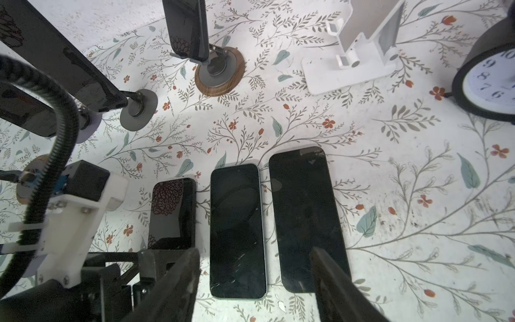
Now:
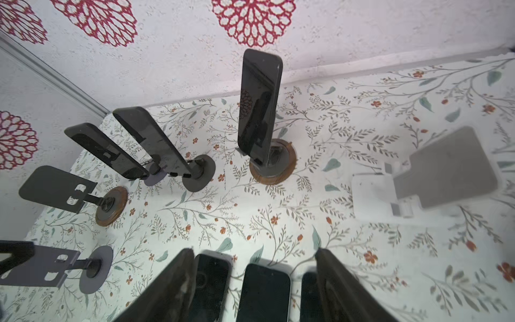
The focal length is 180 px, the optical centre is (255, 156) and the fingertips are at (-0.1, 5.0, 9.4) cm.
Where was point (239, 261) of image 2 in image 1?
[203, 176]
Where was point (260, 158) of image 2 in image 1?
[200, 52]
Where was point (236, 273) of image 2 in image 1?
[202, 187]
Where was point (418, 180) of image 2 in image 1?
[360, 14]
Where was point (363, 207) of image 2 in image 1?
[316, 81]
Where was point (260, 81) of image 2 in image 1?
out of view
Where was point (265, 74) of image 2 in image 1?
out of view
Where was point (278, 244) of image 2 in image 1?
[240, 145]
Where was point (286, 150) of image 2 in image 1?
[232, 55]
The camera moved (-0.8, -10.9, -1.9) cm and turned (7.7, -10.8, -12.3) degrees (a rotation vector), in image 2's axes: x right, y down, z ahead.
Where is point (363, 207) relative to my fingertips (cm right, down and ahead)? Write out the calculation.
Same point in image 1: (316, 81)
Lens distortion: small, but non-square pixels can throw off triangulation
Depth ≈ 25.8 cm
Right of the camera ≈ 15.5 cm
Down from the camera ≈ 6.9 cm
From the fingertips = (right, down, depth) - fingertips = (15.5, 6.9, 25.8) - (-0.1, 5.0, 9.4) = (15.6, 1.9, 16.4) cm
Between the fingers? no
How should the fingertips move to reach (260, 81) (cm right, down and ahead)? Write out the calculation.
Same point in image 1: out of view, so can't triangulate
Depth ≈ 23.7 cm
Right of the camera ≈ 0.6 cm
Down from the camera ≈ -9.2 cm
From the fingertips = (right, down, depth) - fingertips = (0.6, -9.2, 23.7) - (-0.1, 5.0, 9.4) = (0.7, -14.2, 14.3) cm
Between the fingers? no
